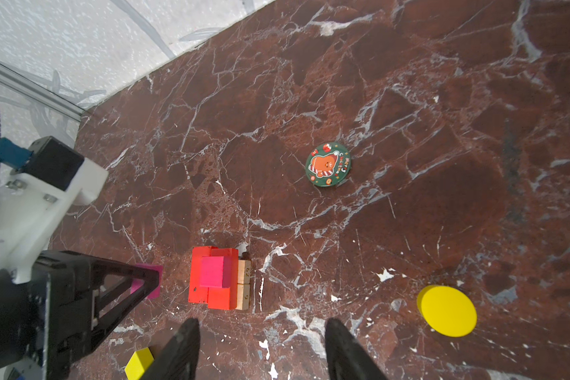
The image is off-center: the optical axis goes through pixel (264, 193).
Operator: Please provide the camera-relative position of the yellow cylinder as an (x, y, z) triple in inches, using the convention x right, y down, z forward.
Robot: (5.1, 2.9, 6.2)
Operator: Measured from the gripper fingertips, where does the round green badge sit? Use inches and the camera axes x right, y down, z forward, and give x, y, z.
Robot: (3.0, -3.4, 6.0)
